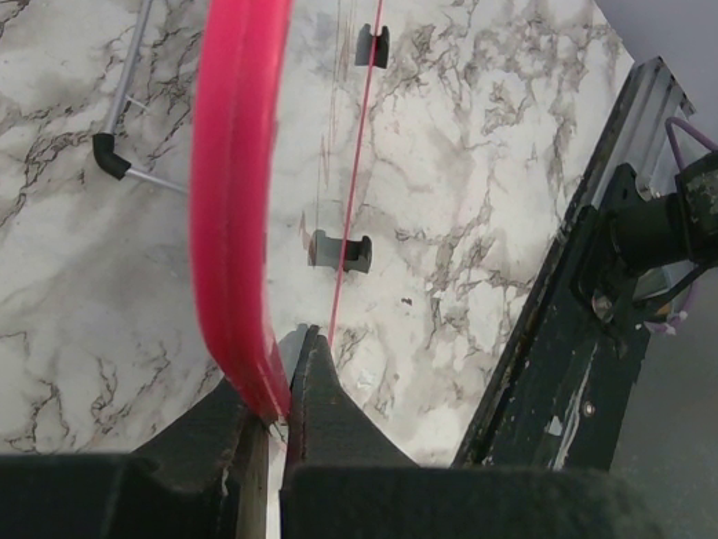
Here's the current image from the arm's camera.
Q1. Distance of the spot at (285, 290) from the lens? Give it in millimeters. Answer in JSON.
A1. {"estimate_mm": 351}

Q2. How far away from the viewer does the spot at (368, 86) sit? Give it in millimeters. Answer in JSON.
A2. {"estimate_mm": 441}

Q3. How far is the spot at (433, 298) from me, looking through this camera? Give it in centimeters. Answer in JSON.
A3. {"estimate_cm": 43.0}

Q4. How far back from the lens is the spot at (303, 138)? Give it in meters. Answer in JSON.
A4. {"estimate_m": 0.387}

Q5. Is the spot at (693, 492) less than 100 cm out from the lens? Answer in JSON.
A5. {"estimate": true}

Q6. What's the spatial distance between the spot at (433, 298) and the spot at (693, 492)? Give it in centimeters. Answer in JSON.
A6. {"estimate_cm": 35.7}

